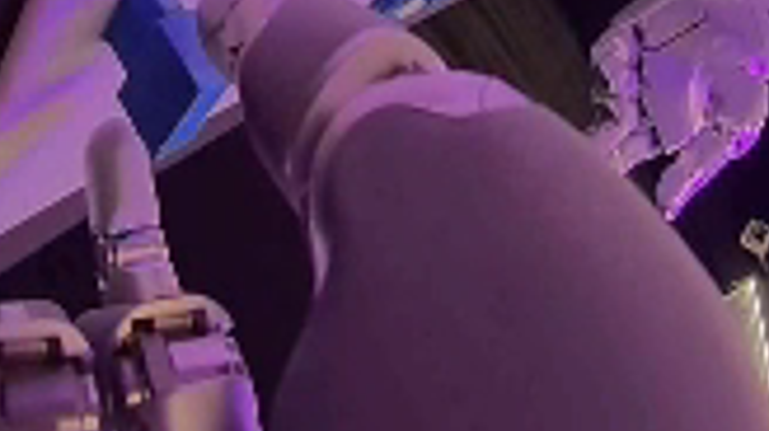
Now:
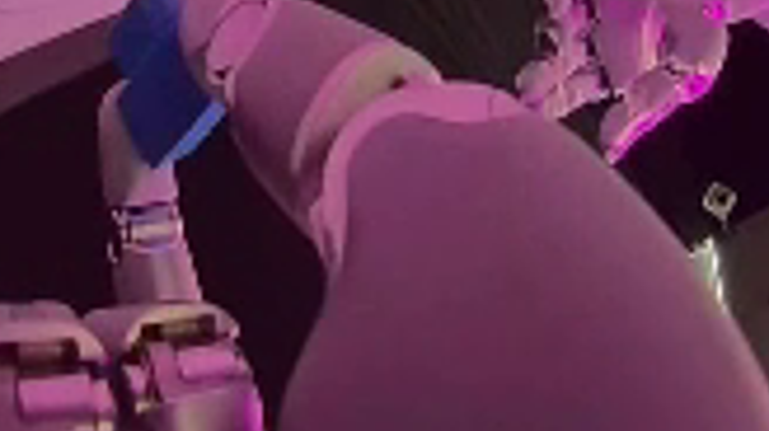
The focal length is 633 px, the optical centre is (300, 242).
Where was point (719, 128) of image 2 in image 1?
[755, 166]
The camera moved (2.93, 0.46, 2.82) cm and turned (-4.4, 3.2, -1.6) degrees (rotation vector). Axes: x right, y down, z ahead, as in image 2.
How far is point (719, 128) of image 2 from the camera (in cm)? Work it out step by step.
Match in image 1: (755, 166)
Lens distortion: too large to triangulate
Estimated depth ≈ 236.7 cm
